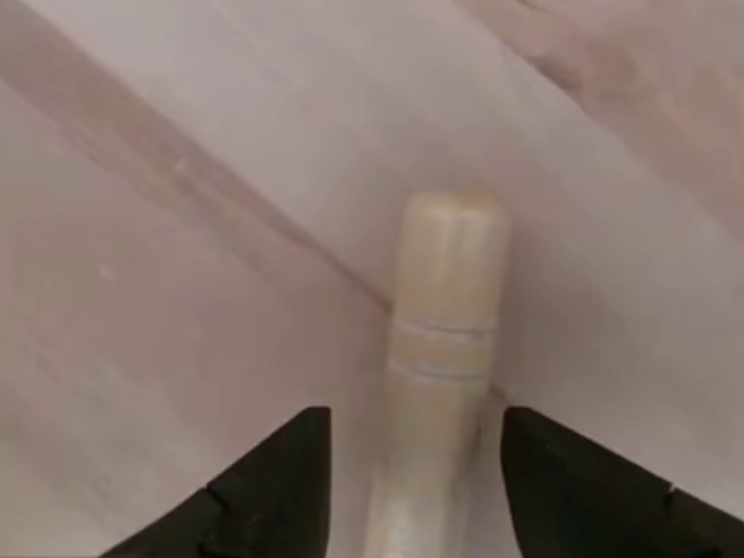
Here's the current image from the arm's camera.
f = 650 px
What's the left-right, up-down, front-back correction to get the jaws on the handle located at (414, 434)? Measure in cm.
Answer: 0.2cm left, 0.3cm up, 0.3cm back.
